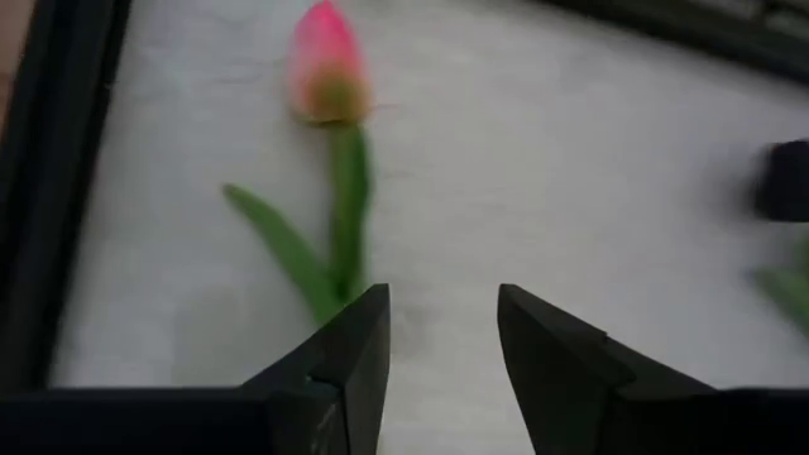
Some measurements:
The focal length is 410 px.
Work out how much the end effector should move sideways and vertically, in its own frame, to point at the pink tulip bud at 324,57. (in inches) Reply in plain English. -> In gripper coordinates, pointing the fingers straight at the pink tulip bud at 324,57 calls for a shift of 1.7 in left and 2.5 in up.
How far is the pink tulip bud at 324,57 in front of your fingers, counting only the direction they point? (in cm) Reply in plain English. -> The remaining forward travel before the fingers are even with the pink tulip bud at 324,57 is 7.6 cm.
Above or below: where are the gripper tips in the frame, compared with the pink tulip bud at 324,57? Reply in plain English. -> The gripper tips appear below the pink tulip bud at 324,57 in the frame.
